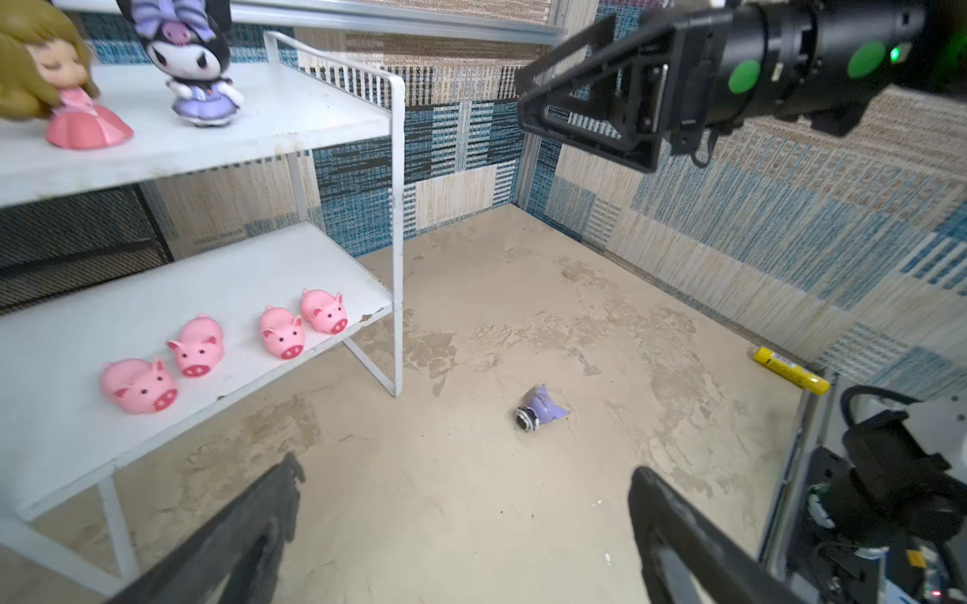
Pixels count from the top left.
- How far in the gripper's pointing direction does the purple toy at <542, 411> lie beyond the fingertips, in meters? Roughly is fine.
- 0.27 m.
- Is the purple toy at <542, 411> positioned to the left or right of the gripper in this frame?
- For the purple toy at <542, 411>, it's right.
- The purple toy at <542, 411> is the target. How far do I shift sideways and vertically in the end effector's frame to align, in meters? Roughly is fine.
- Move the gripper 0.11 m right and 0.24 m down.
